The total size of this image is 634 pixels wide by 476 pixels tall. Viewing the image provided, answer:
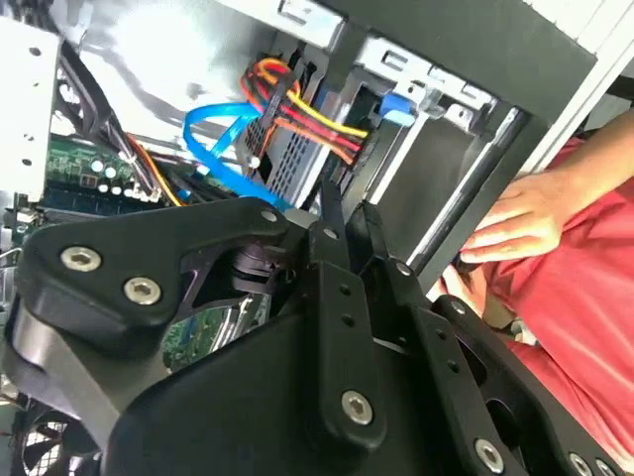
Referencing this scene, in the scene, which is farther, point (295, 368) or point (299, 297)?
point (299, 297)

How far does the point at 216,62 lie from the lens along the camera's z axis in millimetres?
296

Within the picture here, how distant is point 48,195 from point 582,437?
33.5cm

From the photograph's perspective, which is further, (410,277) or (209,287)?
(410,277)

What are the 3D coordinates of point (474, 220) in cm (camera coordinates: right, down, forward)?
(9.3, -0.9, 22.9)

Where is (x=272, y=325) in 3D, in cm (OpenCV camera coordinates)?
(-0.9, 1.8, 8.1)

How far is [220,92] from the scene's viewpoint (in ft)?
1.017

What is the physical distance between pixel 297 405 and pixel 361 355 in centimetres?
1.5

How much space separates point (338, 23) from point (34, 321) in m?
0.132

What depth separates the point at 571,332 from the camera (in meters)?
0.675

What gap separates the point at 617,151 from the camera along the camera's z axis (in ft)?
1.598

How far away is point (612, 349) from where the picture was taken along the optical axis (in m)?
0.623

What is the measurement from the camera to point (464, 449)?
63mm

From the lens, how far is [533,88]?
186 millimetres

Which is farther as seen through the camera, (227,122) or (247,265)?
(227,122)

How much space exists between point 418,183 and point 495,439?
21.0 centimetres

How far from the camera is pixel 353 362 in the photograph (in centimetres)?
7.1

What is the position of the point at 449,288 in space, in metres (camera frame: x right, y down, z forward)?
(0.163, 0.063, 0.477)

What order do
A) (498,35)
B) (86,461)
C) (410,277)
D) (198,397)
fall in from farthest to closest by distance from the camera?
(86,461) → (498,35) → (410,277) → (198,397)

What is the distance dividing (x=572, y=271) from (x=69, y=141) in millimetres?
741

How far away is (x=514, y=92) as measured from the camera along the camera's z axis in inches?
7.23

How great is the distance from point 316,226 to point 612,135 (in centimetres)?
55.4

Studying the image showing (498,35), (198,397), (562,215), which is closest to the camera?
(198,397)
